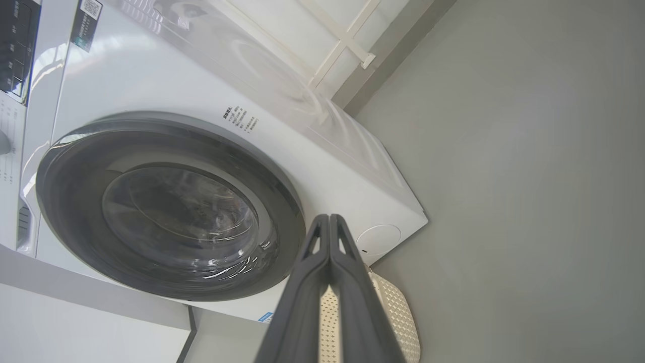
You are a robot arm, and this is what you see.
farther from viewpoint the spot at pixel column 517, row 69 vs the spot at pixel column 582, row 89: the spot at pixel column 517, row 69
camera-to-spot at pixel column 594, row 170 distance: 0.372 metres
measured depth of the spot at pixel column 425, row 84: 0.839 metres
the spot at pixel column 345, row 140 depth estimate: 0.555 metres
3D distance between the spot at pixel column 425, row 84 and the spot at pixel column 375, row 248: 0.615 metres
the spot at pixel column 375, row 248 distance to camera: 0.596 metres
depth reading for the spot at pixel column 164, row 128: 0.328 metres
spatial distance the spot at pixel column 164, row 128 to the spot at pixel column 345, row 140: 0.351 metres
